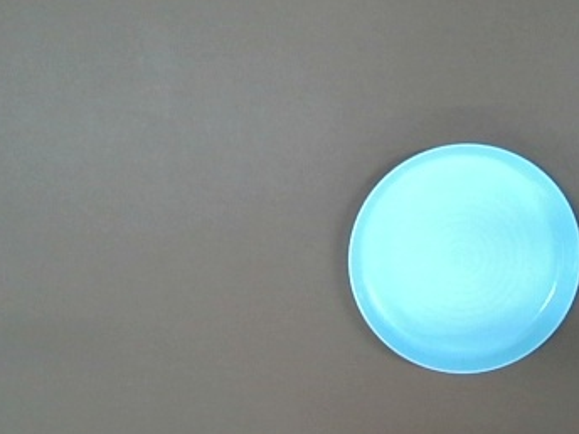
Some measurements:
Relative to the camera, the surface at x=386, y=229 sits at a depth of 20.6 inches.
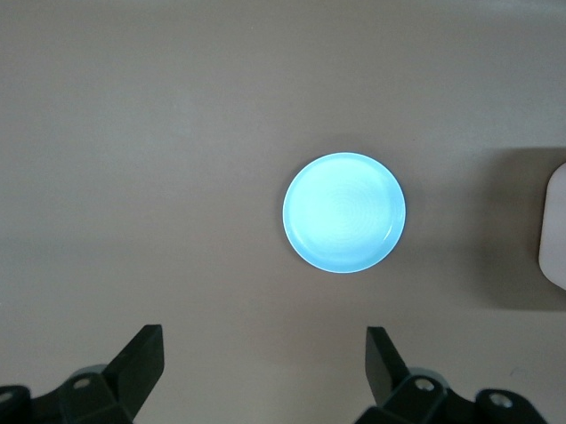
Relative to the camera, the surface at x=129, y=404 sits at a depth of 4.8 inches.
